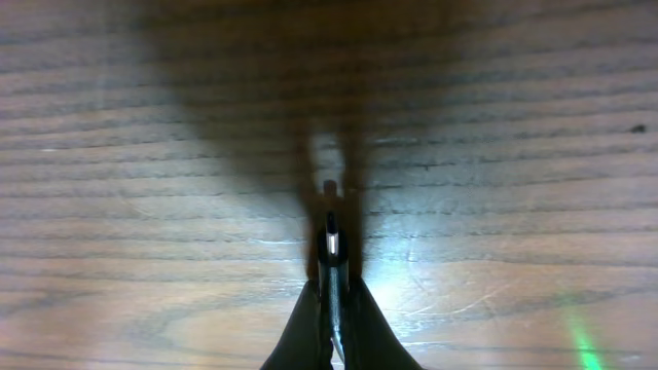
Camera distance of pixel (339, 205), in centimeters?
roughly 7 cm
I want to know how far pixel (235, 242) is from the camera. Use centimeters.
roughly 8 cm
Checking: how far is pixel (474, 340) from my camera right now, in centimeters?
roughly 12 cm
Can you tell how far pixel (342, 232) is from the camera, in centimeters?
roughly 8 cm
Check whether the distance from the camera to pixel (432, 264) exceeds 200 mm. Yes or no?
no
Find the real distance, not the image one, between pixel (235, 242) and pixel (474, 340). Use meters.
roughly 0.10 m
